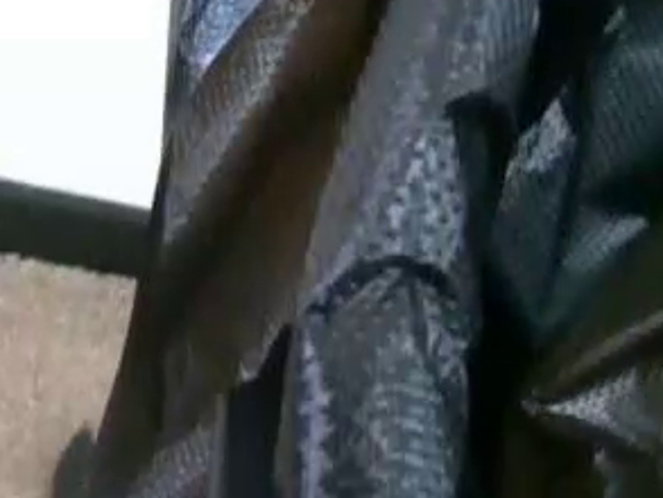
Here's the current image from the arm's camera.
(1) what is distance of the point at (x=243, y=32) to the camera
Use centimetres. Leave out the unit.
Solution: 12.5
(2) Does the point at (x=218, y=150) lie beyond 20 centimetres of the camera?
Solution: No
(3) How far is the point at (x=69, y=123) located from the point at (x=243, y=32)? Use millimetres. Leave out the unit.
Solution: 381
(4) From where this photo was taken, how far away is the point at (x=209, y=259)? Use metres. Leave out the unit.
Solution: 0.126
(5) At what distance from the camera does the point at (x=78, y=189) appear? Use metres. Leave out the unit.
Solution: 0.503
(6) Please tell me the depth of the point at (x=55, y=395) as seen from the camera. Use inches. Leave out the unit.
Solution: 18.9
